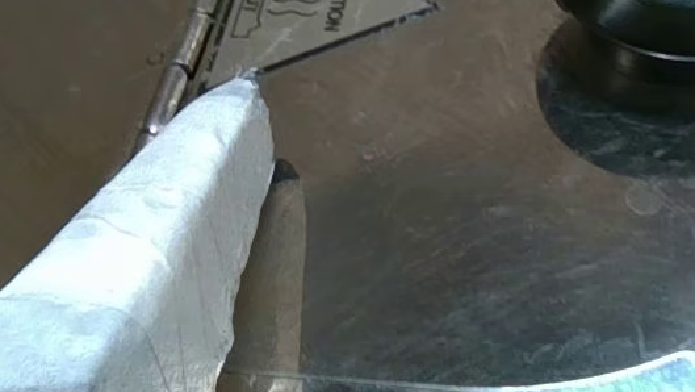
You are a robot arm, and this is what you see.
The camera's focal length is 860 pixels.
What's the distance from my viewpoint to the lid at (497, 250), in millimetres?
125
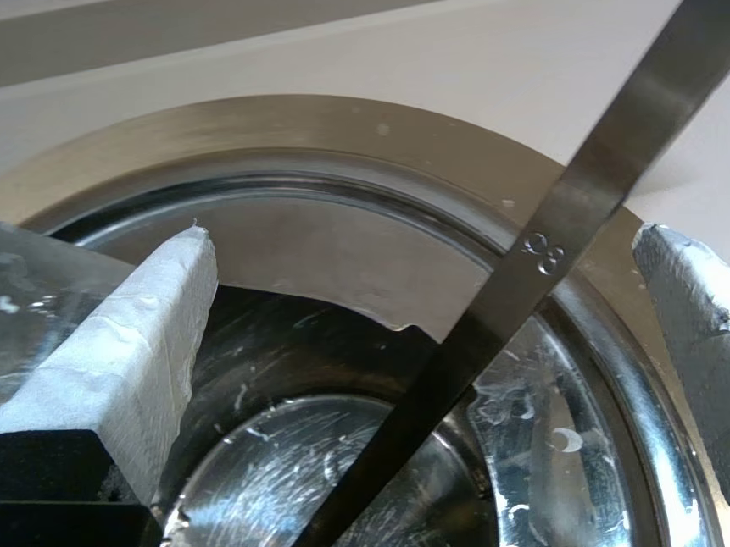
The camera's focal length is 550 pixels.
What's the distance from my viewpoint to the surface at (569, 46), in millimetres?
235
